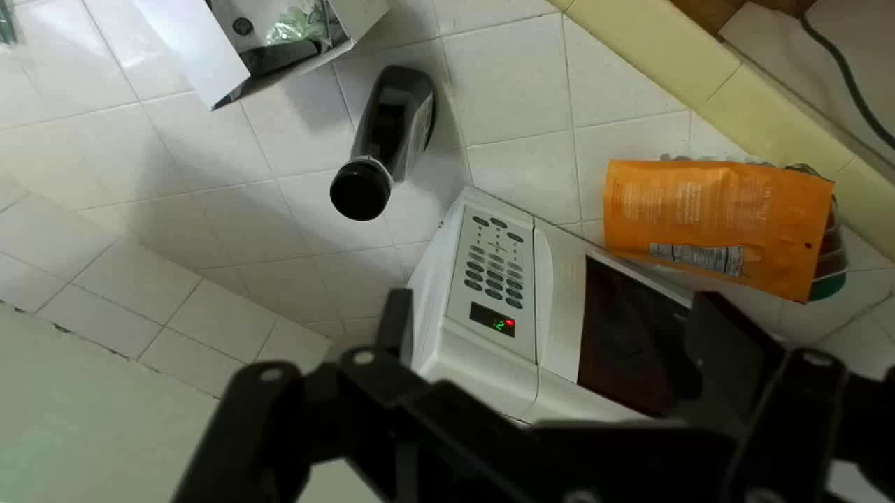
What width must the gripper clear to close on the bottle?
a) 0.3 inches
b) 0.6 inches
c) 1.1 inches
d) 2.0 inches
d)
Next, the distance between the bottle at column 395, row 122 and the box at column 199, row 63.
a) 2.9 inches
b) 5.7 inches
b)
